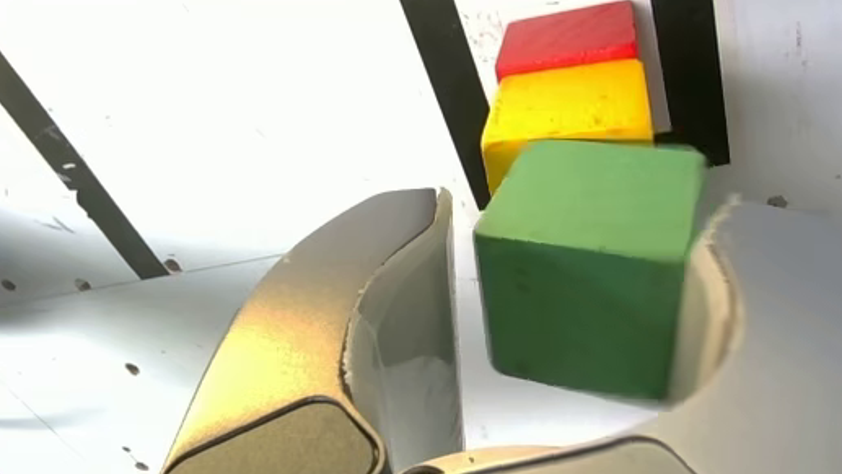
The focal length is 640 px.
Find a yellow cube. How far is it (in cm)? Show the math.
Position in the image: (565, 109)
Opposite edges: (482, 138), (648, 105)
Apparent size = sqrt((648 - 482)**2 + (138 - 105)**2) = 169 px
Physical size ~ 4.1 cm
Distance from the camera = focal length * physical size / apparent size = 640 * 4.1 / 169 = 15.5 cm
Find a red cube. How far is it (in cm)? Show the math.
Position in the image: (569, 35)
Opposite edges: (499, 52), (635, 27)
Apparent size = sqrt((635 - 499)**2 + (52 - 27)**2) = 138 px
Physical size ~ 4.0 cm
Distance from the camera = focal length * physical size / apparent size = 640 * 4.0 / 138 = 18.6 cm
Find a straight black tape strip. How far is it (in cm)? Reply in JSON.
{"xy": [41, 134], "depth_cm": 28.3}
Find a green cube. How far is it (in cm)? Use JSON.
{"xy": [590, 266], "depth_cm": 10.6}
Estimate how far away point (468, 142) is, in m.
0.246
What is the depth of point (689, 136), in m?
0.228
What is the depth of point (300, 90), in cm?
24.6
